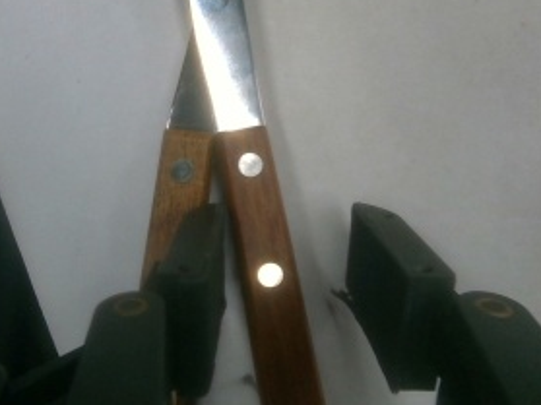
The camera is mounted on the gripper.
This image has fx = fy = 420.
What distance is the riveted handle at column 266, row 295 from the camera at?
Options: 4.0 inches | 7.0 inches | 1.3 inches | 2.3 inches
=> 4.0 inches
Tell me whether the spot at column 406, row 353 is closer to the camera than the spot at column 274, row 233.
Options: Yes | No
=> Yes
Measure how far the spot at column 291, row 31 and the riveted handle at column 266, row 295 are from each other.
Options: 26.2 inches | 6.1 inches | 2.9 inches | 12.6 inches
=> 2.9 inches
Report the depth value at the spot at column 57, row 328.
Options: 4.5 inches | 2.5 inches
=> 4.5 inches
The spot at column 421, row 163 to the spot at column 274, row 233, how far?
Options: 3.7 inches | 1.3 inches | 2.6 inches | 1.8 inches
=> 1.8 inches
Compute the depth of the spot at column 291, row 31 in camera coordinates.
Options: 8.8 inches | 16.2 inches | 2.6 inches | 4.8 inches
=> 4.8 inches
From this vantage point, how far off is the spot at column 138, row 264?
Options: 4.6 inches | 9.6 inches | 2.2 inches
=> 4.6 inches
